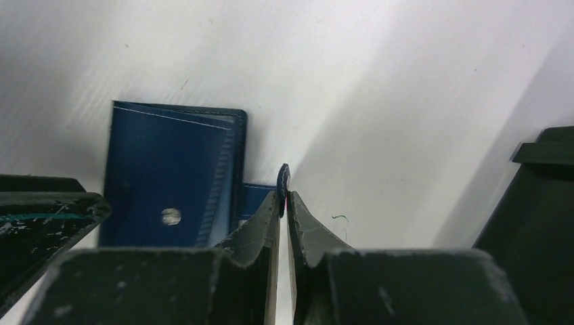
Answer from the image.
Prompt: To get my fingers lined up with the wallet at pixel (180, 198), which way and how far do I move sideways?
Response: I'd say 2.3in left.

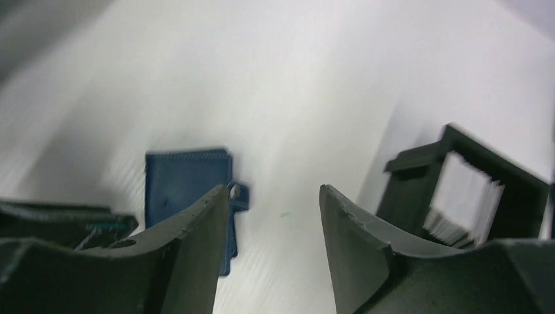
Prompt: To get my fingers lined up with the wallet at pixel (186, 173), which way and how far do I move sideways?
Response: I'd say 3.0in left.

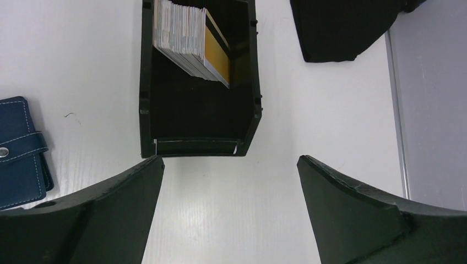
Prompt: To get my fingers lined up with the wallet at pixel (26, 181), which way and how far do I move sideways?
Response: I'd say 7.7in left.

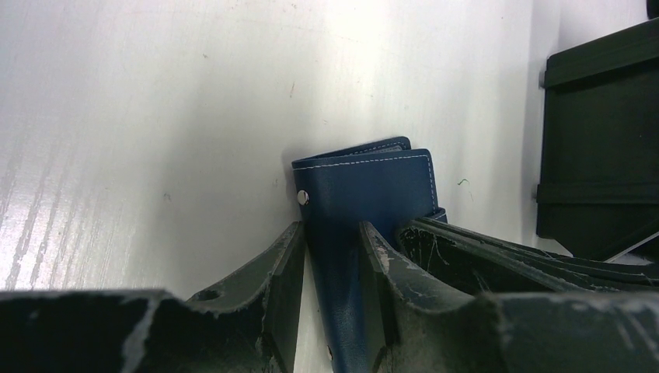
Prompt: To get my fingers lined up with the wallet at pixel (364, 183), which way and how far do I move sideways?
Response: I'd say 0.6in right.

